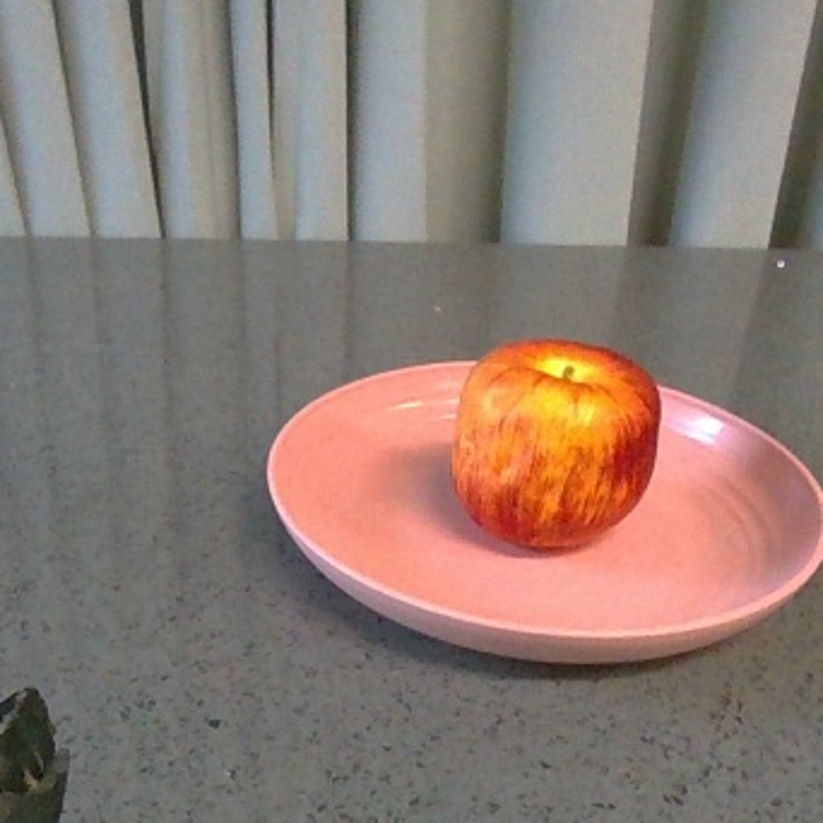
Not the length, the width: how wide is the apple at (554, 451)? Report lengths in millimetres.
65

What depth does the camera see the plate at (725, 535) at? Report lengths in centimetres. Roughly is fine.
34

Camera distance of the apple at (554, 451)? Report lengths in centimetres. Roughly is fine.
30

